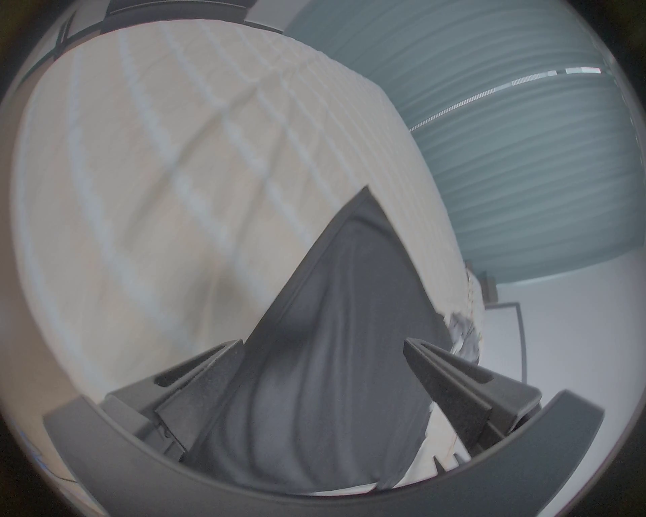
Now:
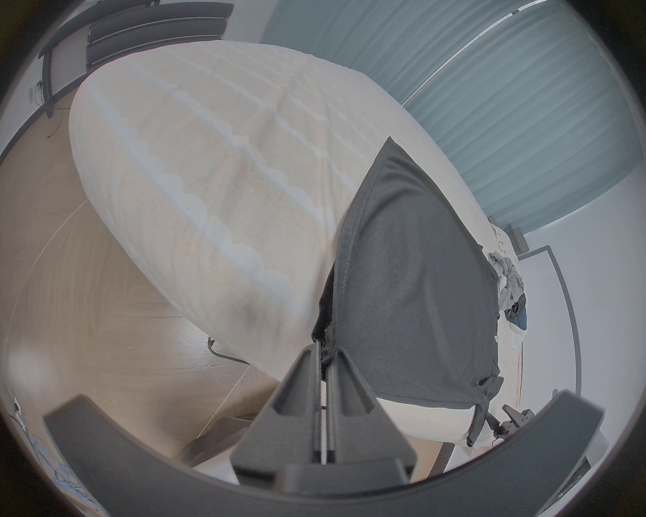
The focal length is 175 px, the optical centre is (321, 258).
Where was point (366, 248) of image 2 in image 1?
[245, 387]
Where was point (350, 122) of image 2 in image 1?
[313, 160]
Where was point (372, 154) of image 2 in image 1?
[325, 218]
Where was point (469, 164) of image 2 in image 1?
[461, 205]
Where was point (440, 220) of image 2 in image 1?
[392, 308]
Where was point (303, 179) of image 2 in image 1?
[180, 292]
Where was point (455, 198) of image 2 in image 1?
[430, 254]
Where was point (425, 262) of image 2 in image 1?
[338, 379]
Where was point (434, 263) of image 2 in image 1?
[355, 374]
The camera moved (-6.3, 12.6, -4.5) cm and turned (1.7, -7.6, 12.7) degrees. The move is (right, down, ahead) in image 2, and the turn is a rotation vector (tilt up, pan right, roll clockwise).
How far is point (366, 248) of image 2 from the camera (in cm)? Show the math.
Same point in image 1: (245, 387)
Lens distortion: too large to triangulate
Estimated depth ≈ 16.2 cm
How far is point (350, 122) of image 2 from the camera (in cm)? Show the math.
Same point in image 1: (313, 160)
Lens distortion: too large to triangulate
Estimated depth ≈ 26.9 cm
